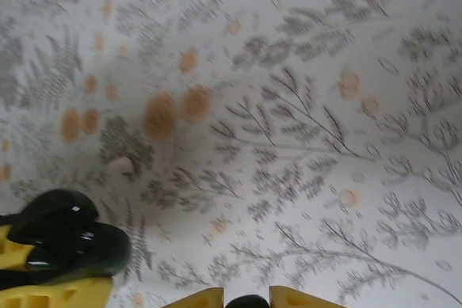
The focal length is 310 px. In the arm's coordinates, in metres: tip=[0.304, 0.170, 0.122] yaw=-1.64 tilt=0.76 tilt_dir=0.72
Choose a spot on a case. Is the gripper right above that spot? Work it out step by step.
Case: at (63, 231)
Going straight down, the gripper lands at: (247, 301)
Offset right in the picture ≈ -0.099 m
Offset up in the picture ≈ 0.018 m
Picture right, in the arm's axes = (cos(yaw), sin(yaw)) = (cos(-1.64), sin(-1.64)) = (-0.069, -0.998)
Picture up, in the arm's axes = (-sin(yaw), cos(yaw)) = (0.998, -0.069)
Move = offset right * picture right + offset up * picture up = -0.099 * (-0.069, -0.998) + 0.018 * (0.998, -0.069) = (0.025, 0.098) m
Target = tip + move = (0.304, 0.170) + (0.025, 0.098) = (0.329, 0.268) m
Length of the move = sqrt(0.025^2 + 0.098^2) = 0.101 m
Lined up (within 0.02 m)? 0.101 >= 0.02, so no
